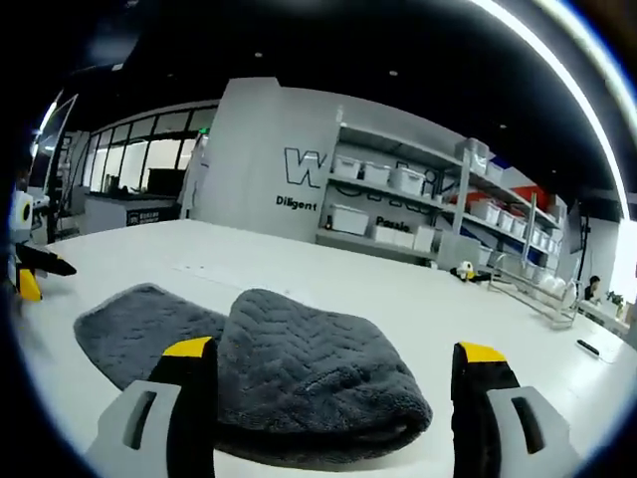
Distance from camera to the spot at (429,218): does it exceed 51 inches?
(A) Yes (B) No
(A)
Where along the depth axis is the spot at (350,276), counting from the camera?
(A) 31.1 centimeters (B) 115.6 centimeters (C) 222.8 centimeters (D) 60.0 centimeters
(D)
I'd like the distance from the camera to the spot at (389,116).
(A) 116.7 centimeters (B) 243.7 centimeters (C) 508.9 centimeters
(B)
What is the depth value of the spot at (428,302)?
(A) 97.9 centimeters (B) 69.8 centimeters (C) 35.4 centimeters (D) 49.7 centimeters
(D)
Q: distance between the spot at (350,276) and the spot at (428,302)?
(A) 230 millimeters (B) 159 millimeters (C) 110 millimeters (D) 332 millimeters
(A)
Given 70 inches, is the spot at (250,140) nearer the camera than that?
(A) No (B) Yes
(A)
